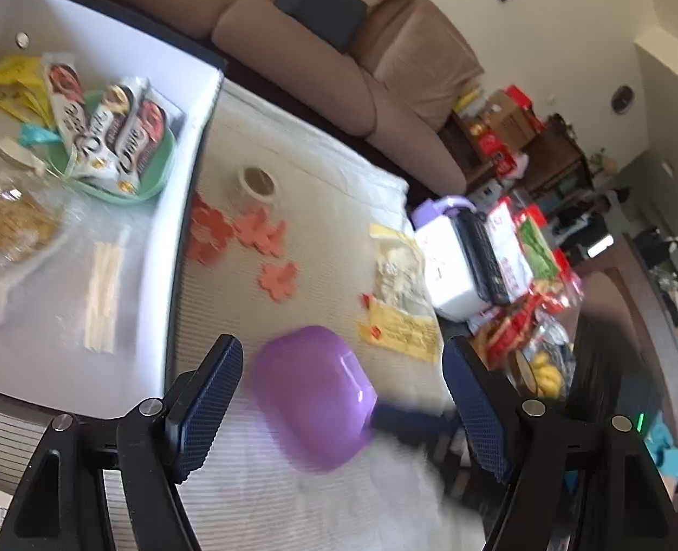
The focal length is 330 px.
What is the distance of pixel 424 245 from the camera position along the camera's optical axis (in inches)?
23.69

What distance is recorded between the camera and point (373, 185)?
61.2cm

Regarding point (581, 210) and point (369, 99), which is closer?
point (369, 99)

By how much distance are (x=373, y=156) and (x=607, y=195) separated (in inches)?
112.29

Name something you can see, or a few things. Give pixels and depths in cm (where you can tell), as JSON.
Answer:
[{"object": "yellow packet", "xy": [401, 293], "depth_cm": 48.7}, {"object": "tape roll", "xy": [258, 182], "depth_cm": 37.1}, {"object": "purple plastic bowl", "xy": [314, 399]}, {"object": "sorting box", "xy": [203, 120], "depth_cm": 21.5}]

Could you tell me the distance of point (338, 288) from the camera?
0.42m

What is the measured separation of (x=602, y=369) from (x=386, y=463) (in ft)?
0.90

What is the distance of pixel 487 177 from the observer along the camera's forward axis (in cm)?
150.8

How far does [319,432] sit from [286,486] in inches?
2.61

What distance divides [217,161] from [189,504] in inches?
14.26

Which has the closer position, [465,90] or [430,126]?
[430,126]

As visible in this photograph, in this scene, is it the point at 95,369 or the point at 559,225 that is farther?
the point at 559,225

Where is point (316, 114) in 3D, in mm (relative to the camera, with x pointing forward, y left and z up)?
(1000, 74, 524)

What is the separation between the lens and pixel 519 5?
1.31m

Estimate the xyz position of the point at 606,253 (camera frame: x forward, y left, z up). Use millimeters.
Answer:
(1571, -1641, 99)

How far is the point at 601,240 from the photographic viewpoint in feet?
8.53

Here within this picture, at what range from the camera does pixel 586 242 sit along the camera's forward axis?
266.1cm

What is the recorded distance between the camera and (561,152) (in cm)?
199.4
